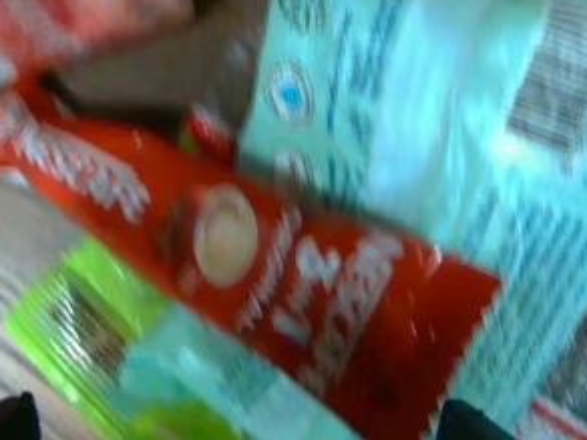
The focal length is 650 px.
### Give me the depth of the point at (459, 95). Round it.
Approx. 11 centimetres.

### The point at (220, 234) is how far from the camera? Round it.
Approx. 13 centimetres.

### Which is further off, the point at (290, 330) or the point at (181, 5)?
The point at (181, 5).

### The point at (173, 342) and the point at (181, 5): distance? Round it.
Approx. 9 centimetres.

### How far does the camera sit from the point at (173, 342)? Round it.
Approx. 15 centimetres.

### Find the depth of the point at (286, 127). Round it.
Approx. 13 centimetres.

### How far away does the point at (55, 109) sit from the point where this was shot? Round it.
Approx. 17 centimetres.

